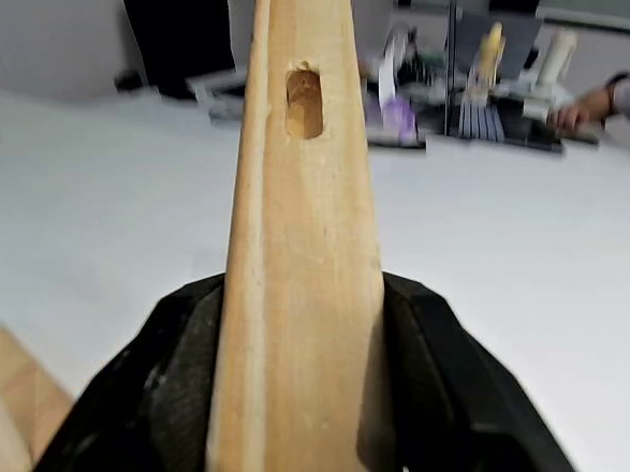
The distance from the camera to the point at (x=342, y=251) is 85 mm.
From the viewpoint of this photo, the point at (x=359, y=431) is 64 mm away.
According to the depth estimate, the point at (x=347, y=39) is 125 mm from the camera.
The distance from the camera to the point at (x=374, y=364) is 71 mm.
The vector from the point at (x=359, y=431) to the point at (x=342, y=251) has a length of 42 mm.
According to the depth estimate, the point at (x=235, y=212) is 91 mm from the camera.
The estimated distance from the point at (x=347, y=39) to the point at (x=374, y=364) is 114 mm.
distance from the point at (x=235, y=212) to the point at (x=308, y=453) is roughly 61 mm
